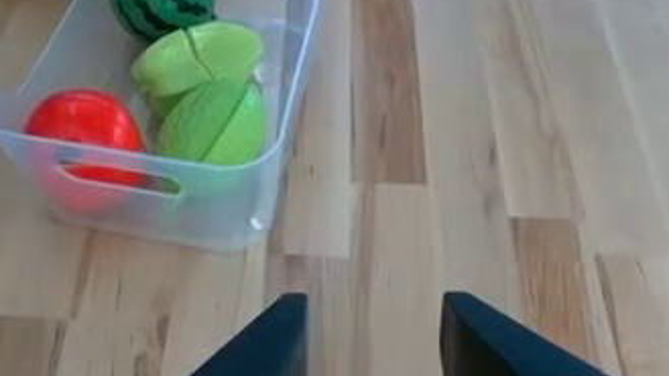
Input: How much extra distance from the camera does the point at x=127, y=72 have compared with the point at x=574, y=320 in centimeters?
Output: 7.6 centimeters
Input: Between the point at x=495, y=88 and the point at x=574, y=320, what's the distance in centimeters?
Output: 16.0 centimeters
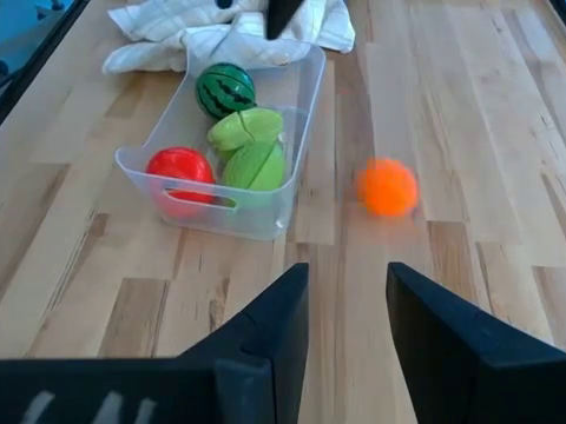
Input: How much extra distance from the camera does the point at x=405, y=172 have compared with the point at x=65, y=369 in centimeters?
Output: 31.0 centimeters
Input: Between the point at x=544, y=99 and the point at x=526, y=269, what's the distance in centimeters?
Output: 25.9 centimeters
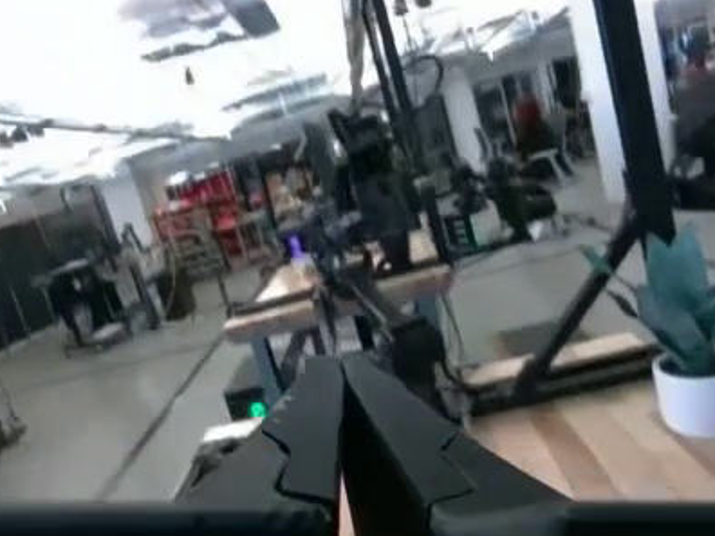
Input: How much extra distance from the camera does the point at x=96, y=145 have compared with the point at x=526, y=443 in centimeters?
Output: 404.6 centimeters
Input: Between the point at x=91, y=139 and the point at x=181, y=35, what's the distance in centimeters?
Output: 117.6 centimeters
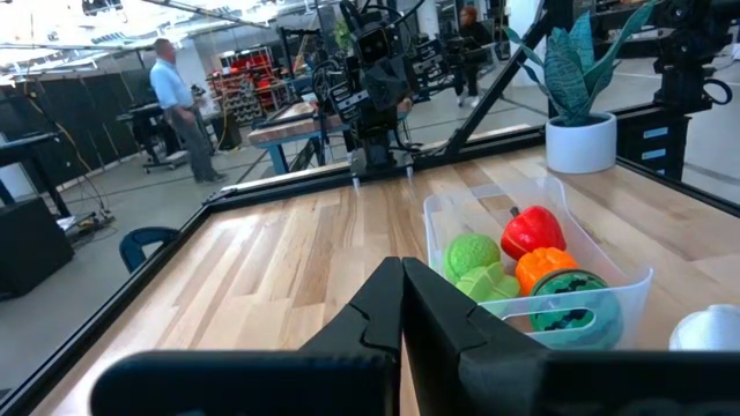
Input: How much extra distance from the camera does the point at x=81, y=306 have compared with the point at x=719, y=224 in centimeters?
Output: 190.1 centimeters
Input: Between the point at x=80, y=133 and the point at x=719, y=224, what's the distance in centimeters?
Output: 509.0 centimeters
